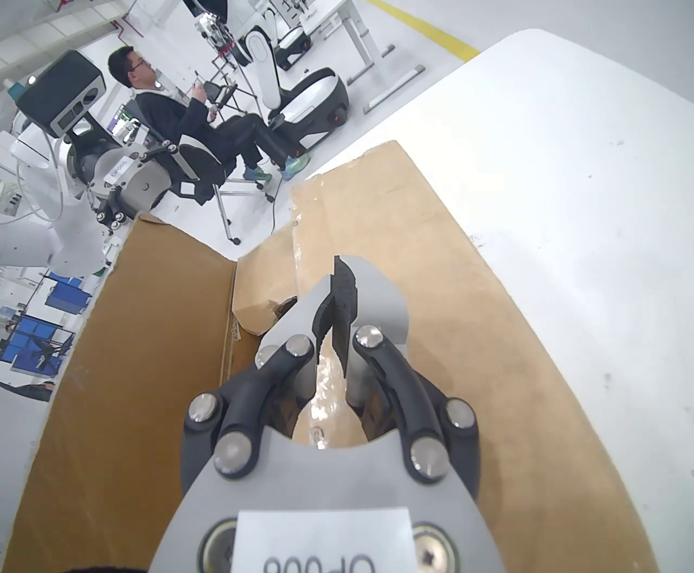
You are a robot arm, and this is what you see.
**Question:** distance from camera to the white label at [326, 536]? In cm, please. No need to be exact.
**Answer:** about 5 cm

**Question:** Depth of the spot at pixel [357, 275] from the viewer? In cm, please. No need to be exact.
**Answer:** about 10 cm

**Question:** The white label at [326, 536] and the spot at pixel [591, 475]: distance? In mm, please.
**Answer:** about 100 mm

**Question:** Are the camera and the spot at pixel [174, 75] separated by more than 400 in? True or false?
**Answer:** false

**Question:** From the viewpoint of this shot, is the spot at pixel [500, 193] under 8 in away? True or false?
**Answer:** false

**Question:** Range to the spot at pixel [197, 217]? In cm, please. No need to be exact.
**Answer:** about 285 cm

